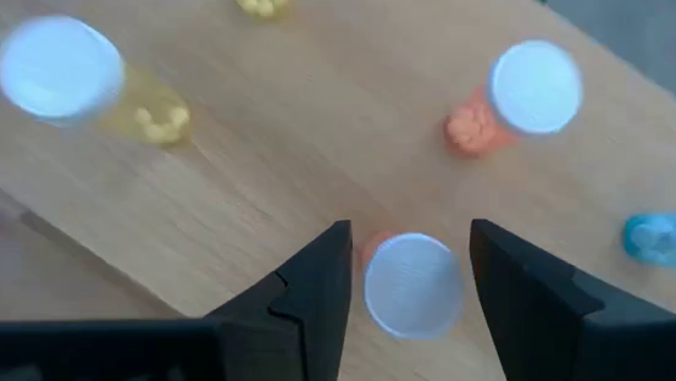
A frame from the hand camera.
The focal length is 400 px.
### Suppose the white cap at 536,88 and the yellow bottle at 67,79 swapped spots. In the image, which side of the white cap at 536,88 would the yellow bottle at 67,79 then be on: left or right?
right

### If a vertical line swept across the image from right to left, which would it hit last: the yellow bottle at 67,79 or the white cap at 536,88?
the yellow bottle

